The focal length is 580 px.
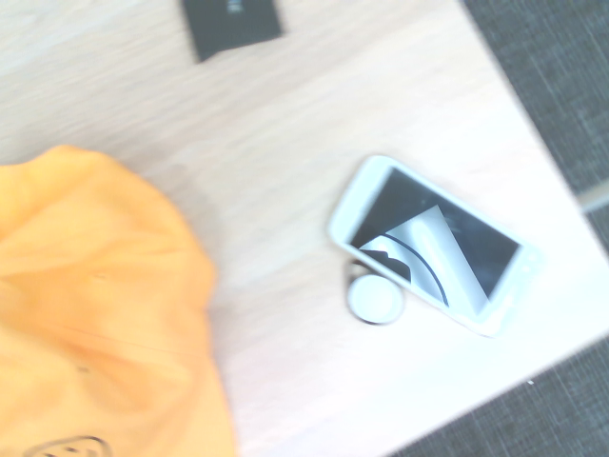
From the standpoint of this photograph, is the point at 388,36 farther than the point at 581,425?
No

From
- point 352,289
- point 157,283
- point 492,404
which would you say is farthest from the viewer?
point 492,404

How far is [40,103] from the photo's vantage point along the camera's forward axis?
0.391 meters

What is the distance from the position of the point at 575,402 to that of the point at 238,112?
3.330 ft

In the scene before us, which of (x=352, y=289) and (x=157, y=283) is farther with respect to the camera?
(x=352, y=289)

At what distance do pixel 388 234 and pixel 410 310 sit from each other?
2.16 inches

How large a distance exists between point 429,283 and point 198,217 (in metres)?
0.160

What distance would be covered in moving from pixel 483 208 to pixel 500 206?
0.037ft

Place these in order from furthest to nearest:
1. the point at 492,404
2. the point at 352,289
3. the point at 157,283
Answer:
the point at 492,404
the point at 352,289
the point at 157,283

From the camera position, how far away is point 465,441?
1118 mm

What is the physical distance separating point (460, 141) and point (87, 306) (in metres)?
0.257

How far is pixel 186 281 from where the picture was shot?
0.336 meters

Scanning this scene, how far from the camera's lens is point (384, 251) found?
380mm

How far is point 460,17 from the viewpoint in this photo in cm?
39.2

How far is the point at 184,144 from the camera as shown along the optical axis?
1.281ft

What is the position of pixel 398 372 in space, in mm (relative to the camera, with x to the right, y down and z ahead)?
(62, 101, 390)

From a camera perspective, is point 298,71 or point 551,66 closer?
point 298,71

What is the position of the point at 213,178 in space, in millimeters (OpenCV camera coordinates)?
(-62, -30, 390)

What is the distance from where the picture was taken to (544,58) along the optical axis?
1.150 meters

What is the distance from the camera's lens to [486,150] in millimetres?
392

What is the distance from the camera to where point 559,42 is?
1150 mm

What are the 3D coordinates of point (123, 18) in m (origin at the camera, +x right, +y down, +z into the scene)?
(-0.123, -0.138, 0.392)

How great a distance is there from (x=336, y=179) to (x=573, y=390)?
3.121 feet
